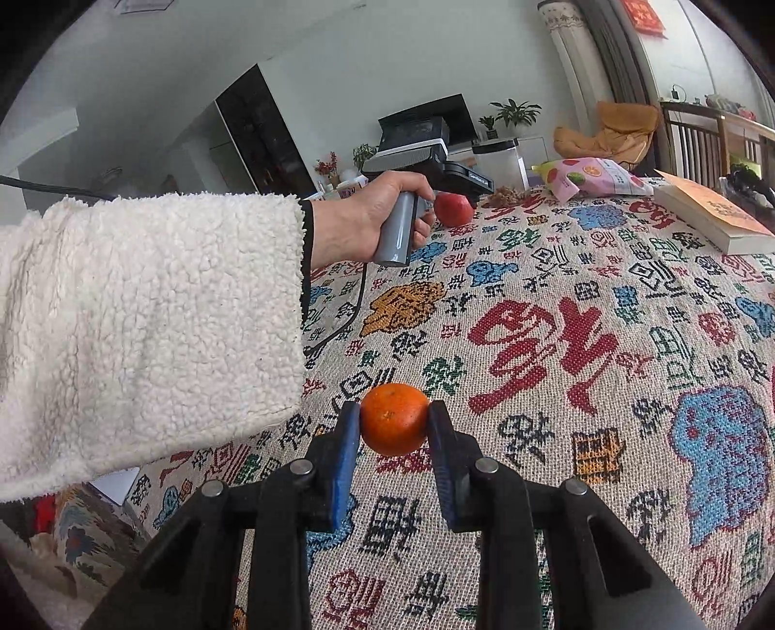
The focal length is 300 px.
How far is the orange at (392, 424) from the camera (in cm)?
12.7
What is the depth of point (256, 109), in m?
2.43
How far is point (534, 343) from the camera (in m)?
0.21
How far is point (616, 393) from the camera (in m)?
0.14
